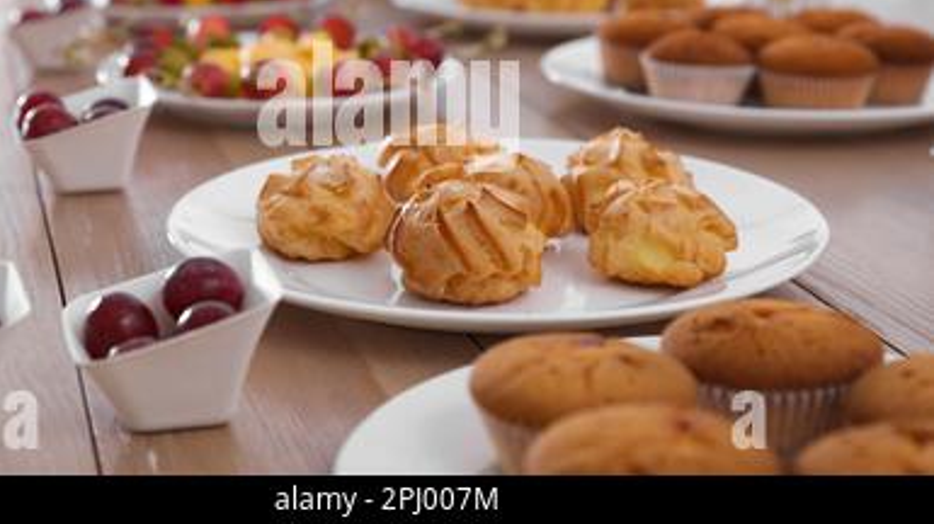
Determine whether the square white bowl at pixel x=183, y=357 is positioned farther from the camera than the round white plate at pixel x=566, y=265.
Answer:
no
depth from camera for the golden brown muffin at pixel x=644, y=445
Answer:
0.90 metres
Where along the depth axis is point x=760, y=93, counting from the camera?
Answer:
1.57 metres
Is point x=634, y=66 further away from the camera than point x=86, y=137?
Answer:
yes
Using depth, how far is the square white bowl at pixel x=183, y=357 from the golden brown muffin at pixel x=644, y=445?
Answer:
0.21 metres
